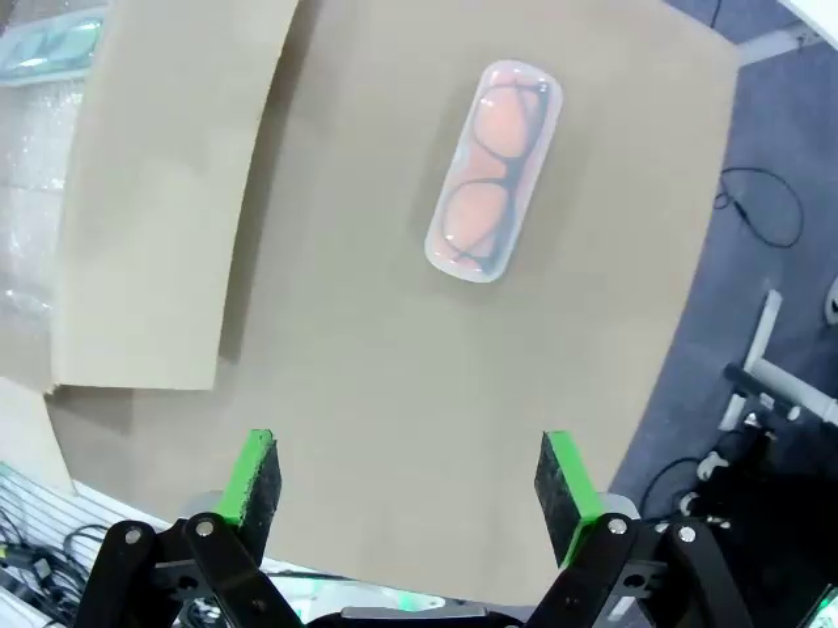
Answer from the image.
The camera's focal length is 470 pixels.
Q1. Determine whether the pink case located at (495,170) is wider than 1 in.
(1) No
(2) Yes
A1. (2) Yes

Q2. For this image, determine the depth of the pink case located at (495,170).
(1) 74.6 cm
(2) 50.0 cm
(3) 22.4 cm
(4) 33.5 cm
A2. (4) 33.5 cm

